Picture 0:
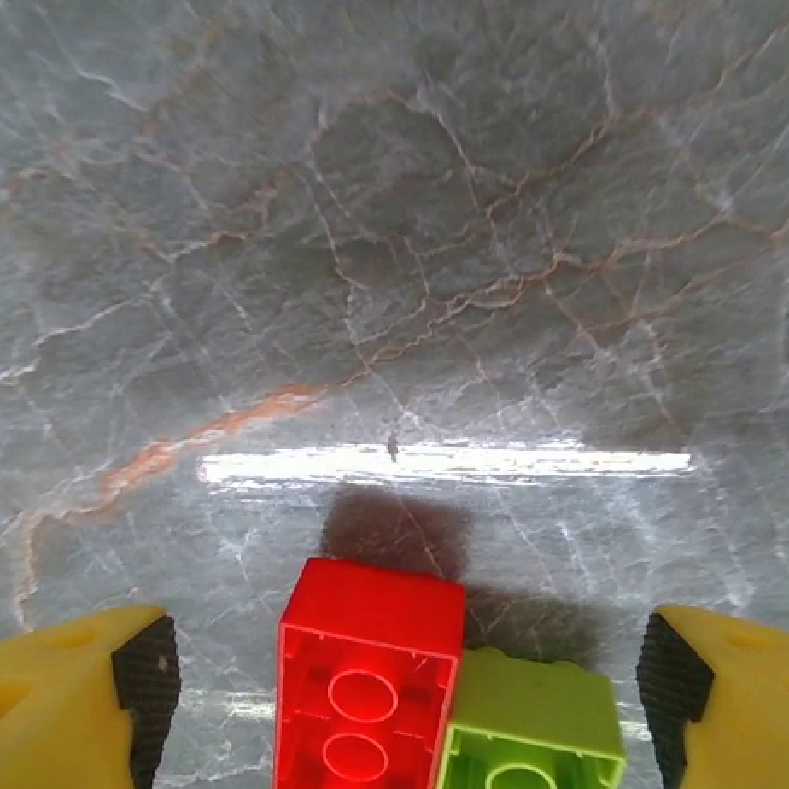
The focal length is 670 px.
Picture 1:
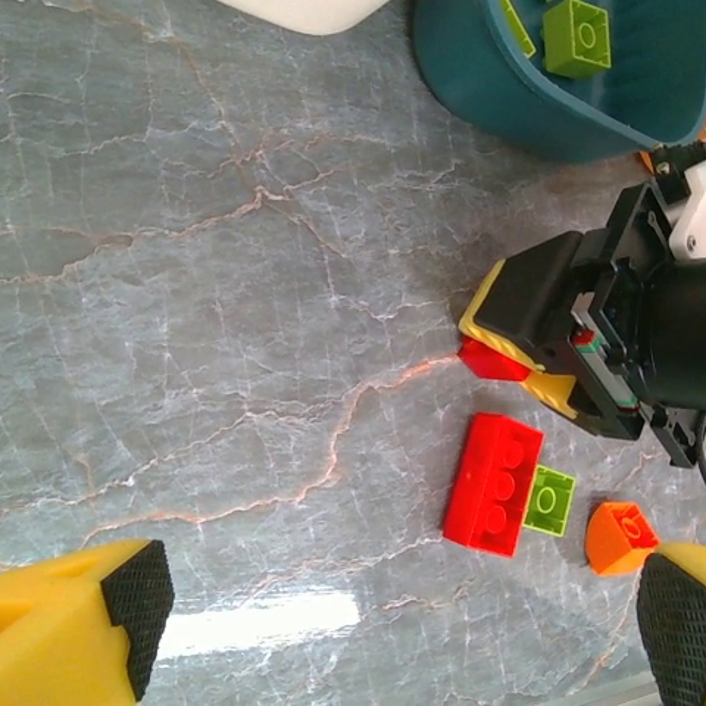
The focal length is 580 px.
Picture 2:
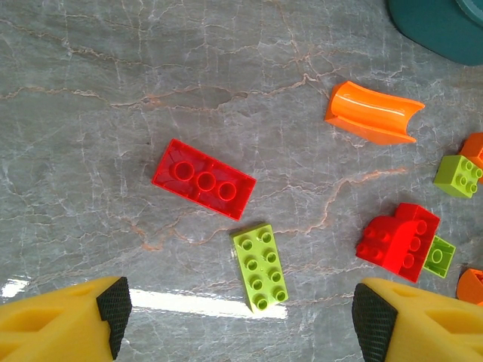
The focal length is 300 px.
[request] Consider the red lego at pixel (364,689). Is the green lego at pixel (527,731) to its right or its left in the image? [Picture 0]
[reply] right
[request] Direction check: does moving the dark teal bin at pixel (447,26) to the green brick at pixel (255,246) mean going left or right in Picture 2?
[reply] left
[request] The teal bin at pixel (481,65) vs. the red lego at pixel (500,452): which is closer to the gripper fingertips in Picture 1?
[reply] red lego
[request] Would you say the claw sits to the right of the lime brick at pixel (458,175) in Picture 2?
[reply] No
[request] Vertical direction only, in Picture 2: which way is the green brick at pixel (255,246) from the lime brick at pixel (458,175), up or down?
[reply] down
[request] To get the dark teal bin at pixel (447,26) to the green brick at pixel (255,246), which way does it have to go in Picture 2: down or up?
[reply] down
